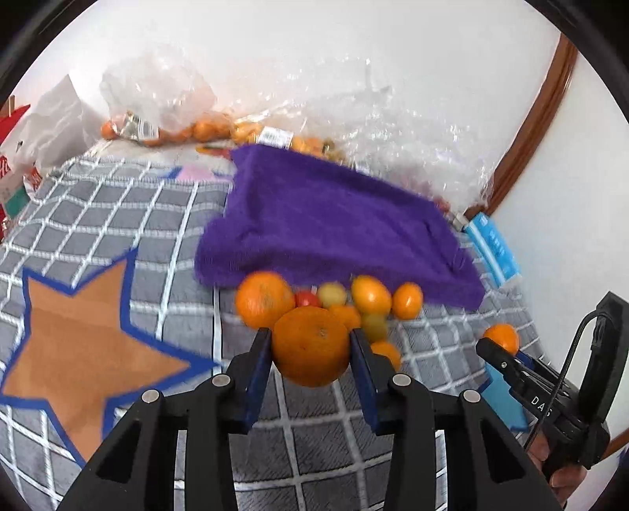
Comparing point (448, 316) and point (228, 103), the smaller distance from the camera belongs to point (448, 316).
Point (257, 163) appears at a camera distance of 258 mm.
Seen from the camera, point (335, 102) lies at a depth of 342 mm.
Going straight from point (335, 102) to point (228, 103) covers 192 mm.
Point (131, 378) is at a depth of 106 mm.
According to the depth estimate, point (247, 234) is 170 mm from the camera.
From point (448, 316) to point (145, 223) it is 346 mm.
